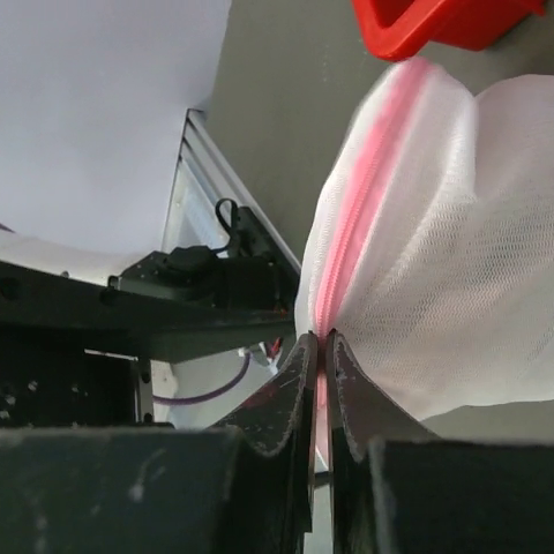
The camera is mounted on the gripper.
Measured sideways from the fingers, the position of the pink zipper at (377,158) is 0.016 meters right.
Only counting the approach direction, the laundry bag at (491,241) is forward of the fingertip plane by 0.017 meters.
Seen from the wrist camera, the laundry bag at (491,241) is offset from the fingertips by 0.051 meters right.
The forward offset of the pink zipper at (377,158) from the gripper's fingertips along the tool axis is 0.032 meters.
